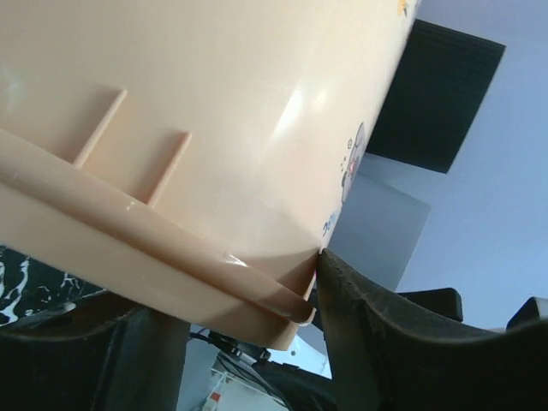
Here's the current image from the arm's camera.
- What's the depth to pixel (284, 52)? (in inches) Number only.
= 4.2
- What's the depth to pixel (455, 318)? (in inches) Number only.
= 9.4
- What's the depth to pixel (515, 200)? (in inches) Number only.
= 26.6
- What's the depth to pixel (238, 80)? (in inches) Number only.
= 3.8
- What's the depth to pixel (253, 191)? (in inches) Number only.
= 4.1
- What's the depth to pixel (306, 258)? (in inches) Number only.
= 5.1
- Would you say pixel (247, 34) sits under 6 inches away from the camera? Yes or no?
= yes
